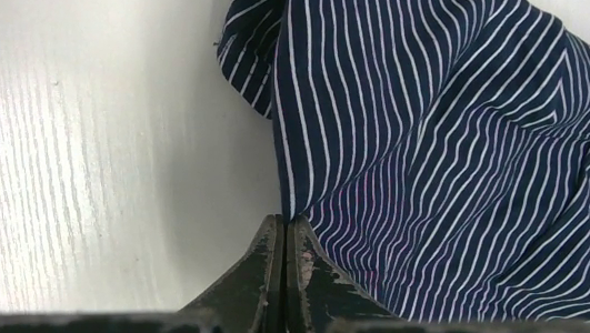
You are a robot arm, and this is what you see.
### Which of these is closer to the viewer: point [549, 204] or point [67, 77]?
point [67, 77]

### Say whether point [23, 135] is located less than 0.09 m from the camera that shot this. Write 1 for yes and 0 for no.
0

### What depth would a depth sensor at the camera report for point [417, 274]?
0.236 m

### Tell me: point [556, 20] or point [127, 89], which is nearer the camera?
point [127, 89]

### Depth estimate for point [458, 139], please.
0.235 m

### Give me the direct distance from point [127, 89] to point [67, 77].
0.023 m

